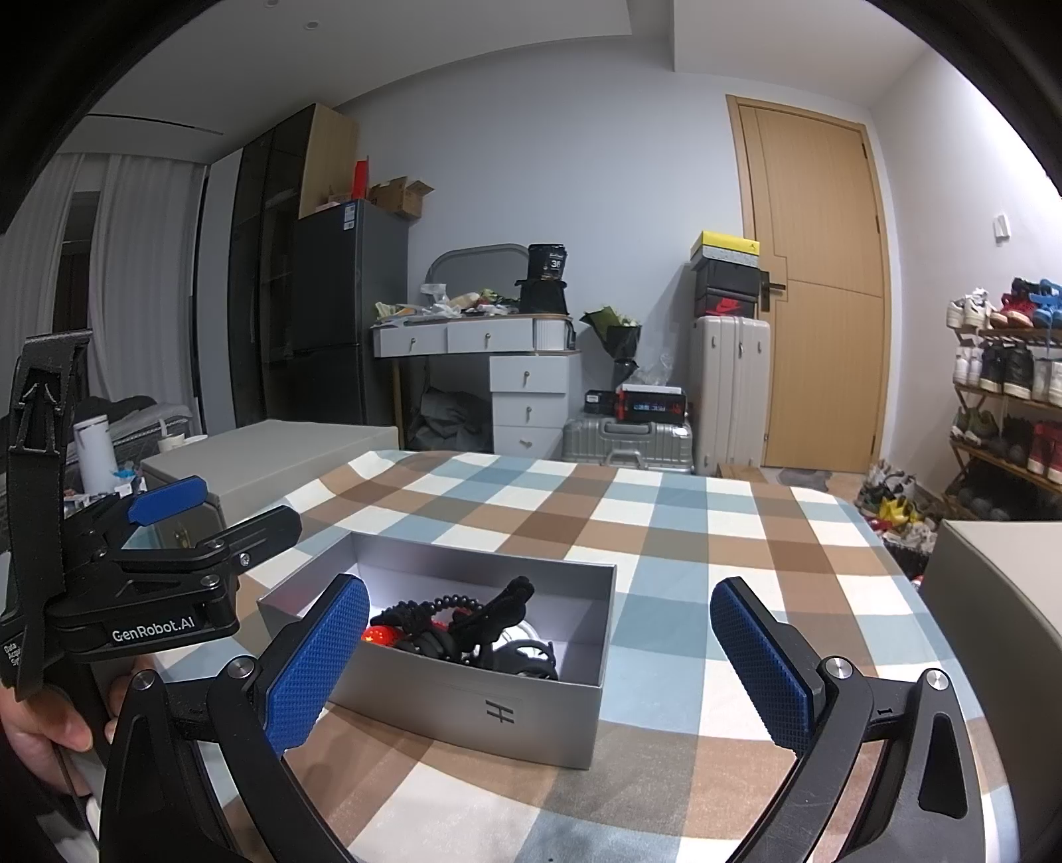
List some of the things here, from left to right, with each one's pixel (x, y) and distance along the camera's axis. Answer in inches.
- black refrigerator: [348, 259], 66.4 in
- cardboard box: [399, 196], 73.4 in
- white drawer cabinet: [425, 339], 68.7 in
- white drawer cabinet: [498, 333], 65.1 in
- white drawer cabinet: [532, 443], 69.9 in
- gray open box: [570, 607], 9.4 in
- silver suitcase: [595, 439], 57.0 in
- white suitcase: [730, 369], 56.6 in
- wooden door: [811, 196], 59.0 in

